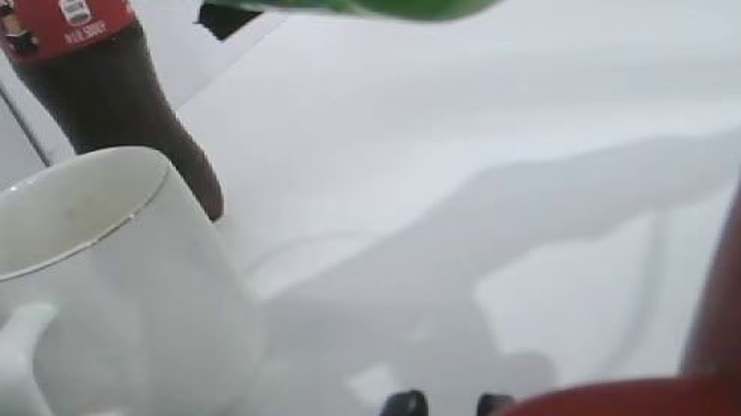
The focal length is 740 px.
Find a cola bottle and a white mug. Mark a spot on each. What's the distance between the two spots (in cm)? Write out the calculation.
Cola bottle: pixel (86, 48), depth ≈ 33.3 cm
White mug: pixel (86, 305), depth ≈ 23.4 cm
Difference in the image plane ≈ 11.6 cm
Depth difference = 33.3 - 23.4 = 9.9 cm
Distance = √(difference in the image plane² + depth difference²) = √(11.6² + 9.9²) = 15.3 cm
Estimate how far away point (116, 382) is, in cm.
24.9
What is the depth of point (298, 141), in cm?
46.6
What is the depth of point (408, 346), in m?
0.286
